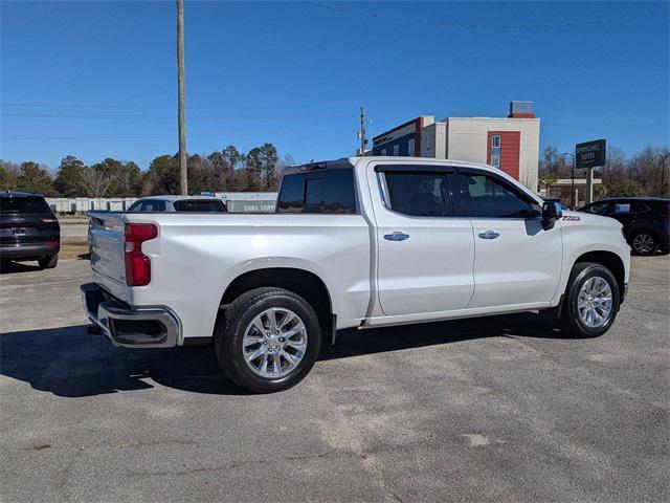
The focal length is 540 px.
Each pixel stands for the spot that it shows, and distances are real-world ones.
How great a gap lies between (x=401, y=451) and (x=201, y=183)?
256 feet

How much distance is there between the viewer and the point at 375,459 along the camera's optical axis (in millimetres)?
3361

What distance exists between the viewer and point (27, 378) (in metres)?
4.87

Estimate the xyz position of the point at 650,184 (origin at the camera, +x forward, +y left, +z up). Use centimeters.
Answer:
(7462, -4401, 927)

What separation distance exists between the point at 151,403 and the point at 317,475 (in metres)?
1.74

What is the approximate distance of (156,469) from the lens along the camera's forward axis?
3221 millimetres

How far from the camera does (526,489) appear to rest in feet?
9.87

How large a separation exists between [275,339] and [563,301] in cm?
350

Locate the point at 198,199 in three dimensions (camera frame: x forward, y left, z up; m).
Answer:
(11.27, 2.88, 1.09)

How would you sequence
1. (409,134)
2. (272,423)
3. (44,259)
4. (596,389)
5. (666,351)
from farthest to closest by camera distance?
(409,134)
(44,259)
(666,351)
(596,389)
(272,423)

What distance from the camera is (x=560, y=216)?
569 cm

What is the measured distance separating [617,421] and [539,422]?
573mm

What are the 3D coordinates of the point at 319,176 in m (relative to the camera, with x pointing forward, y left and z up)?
(5.67, 0.16, 0.79)

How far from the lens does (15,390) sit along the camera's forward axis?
15.0 ft

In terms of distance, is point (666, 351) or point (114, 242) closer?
point (114, 242)

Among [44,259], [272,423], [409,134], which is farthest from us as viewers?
[409,134]

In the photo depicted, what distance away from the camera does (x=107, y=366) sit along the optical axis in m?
5.21

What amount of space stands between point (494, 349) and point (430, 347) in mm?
678

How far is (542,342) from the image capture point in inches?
239

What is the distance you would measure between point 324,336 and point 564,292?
2.90m

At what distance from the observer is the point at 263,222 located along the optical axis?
4328 mm

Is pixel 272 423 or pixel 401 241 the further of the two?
pixel 401 241
